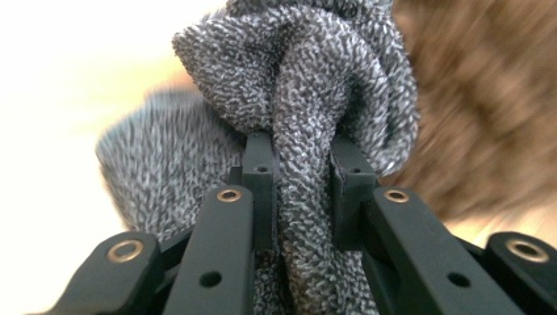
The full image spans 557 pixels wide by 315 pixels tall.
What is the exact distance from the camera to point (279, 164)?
3.64 inches

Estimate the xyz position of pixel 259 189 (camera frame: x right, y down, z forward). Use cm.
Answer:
(-0.6, 0.9, 8.2)

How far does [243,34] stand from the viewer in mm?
96

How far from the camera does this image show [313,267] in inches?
3.41

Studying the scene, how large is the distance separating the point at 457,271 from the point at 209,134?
9.7cm

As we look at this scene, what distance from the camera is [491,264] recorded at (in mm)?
60

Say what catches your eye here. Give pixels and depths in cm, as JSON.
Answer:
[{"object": "cloth", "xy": [309, 163], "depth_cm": 9.0}]

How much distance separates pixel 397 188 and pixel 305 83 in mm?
42

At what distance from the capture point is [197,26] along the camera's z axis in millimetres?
99

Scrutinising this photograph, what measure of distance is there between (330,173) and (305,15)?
5.3cm

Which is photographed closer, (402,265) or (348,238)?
(402,265)

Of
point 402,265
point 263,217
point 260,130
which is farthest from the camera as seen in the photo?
point 260,130

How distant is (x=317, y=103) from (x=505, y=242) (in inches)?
2.37

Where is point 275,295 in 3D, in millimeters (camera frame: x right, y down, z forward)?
(-1, 47, 96)

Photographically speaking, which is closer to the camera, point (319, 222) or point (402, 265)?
point (402, 265)

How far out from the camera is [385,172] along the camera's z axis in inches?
4.04

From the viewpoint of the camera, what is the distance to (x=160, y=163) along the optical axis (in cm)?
11.2

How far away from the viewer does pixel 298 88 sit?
0.09 m
